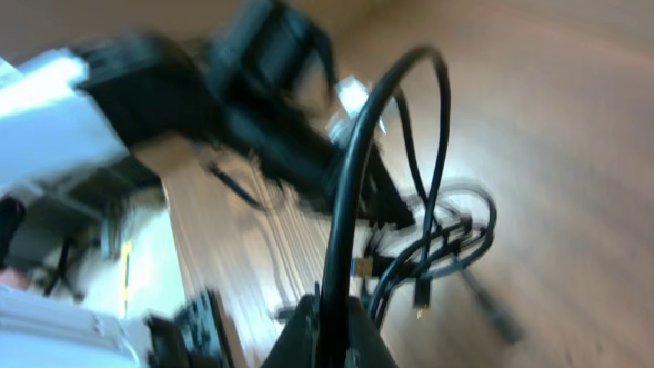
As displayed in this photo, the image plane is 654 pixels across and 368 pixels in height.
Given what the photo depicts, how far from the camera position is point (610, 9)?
0.495 meters

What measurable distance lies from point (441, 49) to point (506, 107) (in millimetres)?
197

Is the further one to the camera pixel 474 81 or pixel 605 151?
pixel 474 81

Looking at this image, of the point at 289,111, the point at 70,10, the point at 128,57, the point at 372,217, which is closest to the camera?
the point at 128,57

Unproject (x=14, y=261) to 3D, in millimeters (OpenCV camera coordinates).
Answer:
(-1910, 476, 2222)

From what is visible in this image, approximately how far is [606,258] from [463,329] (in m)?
0.172

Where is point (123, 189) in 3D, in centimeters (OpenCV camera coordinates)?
(-131.2, 3.6, 233.8)

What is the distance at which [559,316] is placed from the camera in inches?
14.78

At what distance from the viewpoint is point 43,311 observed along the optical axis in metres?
0.331

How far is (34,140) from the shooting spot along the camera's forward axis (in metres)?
0.216

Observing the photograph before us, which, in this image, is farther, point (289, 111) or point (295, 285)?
point (295, 285)

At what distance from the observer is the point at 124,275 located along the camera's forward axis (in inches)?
80.06

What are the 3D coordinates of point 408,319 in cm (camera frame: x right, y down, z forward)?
(10.1, 16.9, 44.7)

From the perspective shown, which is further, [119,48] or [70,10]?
[70,10]

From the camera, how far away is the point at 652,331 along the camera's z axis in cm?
33.5

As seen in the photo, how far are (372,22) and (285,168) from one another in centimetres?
65.6

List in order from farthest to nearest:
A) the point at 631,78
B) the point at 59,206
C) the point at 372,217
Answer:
the point at 59,206, the point at 631,78, the point at 372,217

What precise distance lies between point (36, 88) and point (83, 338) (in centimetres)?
24.8

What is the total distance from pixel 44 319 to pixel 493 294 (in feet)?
1.498

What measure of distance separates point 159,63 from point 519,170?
0.447 meters

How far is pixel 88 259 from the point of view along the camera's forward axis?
2.287m

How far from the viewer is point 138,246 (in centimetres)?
213.5

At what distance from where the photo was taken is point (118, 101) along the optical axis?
0.726 ft
